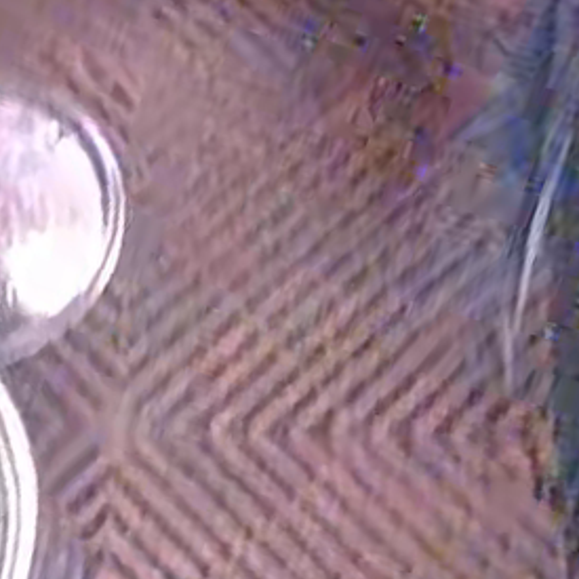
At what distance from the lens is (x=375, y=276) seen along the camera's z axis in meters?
0.603

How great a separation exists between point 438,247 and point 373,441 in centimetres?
10.1

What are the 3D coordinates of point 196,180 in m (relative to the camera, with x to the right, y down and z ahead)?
(-0.046, -0.054, 0.628)

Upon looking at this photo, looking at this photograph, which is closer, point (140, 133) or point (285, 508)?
point (285, 508)

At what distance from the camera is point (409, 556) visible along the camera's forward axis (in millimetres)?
544

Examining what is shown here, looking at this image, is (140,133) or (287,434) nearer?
(287,434)

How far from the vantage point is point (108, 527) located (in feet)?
1.786

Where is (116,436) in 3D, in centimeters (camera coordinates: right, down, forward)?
(-7.8, 6.7, 56.4)

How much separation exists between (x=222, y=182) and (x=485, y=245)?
5.22 inches

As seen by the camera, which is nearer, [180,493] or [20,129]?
[180,493]

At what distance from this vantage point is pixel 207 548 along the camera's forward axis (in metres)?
0.543

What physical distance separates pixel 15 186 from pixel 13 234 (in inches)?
0.96

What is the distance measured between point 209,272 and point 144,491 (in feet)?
0.368

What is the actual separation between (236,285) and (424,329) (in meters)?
0.091

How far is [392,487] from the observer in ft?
1.836

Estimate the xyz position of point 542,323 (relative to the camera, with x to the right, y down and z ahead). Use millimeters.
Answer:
(116, 16, 585)

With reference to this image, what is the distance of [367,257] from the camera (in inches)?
23.88

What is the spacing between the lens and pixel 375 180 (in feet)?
2.061

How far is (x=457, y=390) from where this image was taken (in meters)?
0.578

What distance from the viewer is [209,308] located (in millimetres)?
594

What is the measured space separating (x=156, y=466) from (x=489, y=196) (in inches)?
8.13
